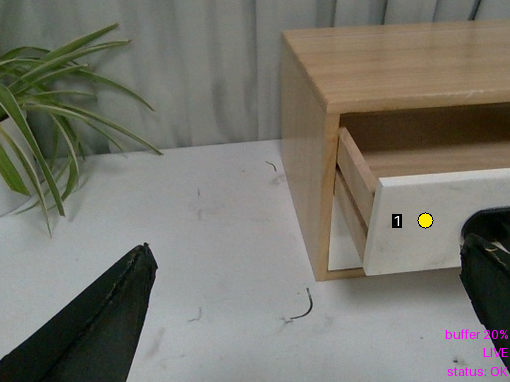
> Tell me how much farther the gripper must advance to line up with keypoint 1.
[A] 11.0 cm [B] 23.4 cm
A
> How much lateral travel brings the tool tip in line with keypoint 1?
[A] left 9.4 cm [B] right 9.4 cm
B
